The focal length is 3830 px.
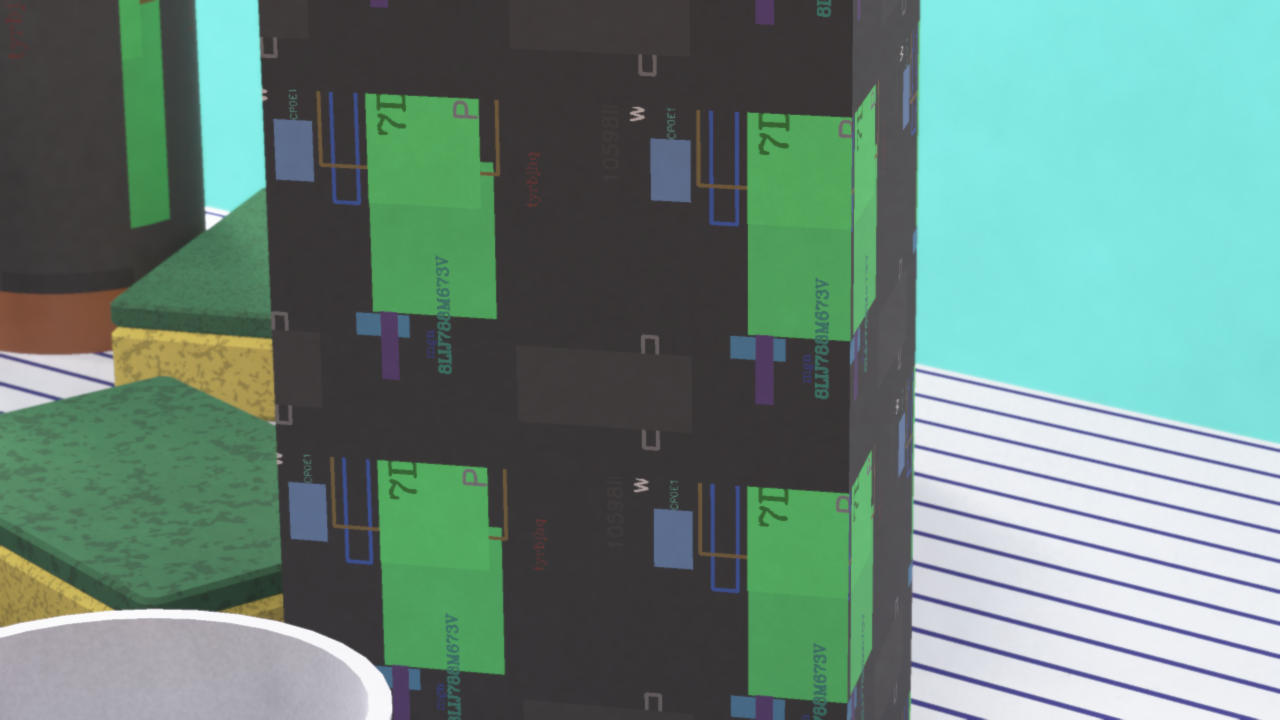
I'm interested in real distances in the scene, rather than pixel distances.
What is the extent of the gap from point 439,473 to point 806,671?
6.8 centimetres

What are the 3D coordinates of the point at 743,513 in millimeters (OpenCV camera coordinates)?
(17, 25, 615)

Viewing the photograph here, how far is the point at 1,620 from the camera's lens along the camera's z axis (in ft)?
2.42

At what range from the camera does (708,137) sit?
1.956 ft

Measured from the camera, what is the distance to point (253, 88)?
133.0 centimetres

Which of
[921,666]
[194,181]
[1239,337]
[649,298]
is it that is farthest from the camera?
[1239,337]

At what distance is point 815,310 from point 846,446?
0.075 ft

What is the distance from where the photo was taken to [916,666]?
719mm

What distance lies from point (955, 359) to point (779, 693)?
56.0 centimetres

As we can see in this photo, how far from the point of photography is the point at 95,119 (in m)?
0.89

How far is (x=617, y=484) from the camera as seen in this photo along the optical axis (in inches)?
24.33

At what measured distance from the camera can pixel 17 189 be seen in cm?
88.9

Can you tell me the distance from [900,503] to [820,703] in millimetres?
54

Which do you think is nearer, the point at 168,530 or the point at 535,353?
the point at 535,353

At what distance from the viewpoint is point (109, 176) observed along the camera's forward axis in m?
0.89

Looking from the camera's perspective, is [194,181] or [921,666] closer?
[921,666]

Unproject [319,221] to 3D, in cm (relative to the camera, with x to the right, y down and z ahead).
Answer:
(-5.2, -2.2, 61.6)

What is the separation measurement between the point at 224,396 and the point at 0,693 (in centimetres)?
33.1

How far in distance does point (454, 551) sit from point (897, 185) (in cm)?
9.6

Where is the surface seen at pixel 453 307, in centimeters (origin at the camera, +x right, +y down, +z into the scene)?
(-3.0, -0.8, 61.5)

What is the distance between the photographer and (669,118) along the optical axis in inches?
23.49

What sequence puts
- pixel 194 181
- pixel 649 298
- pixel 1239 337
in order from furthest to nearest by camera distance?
1. pixel 1239 337
2. pixel 194 181
3. pixel 649 298

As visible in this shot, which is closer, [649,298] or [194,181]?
[649,298]
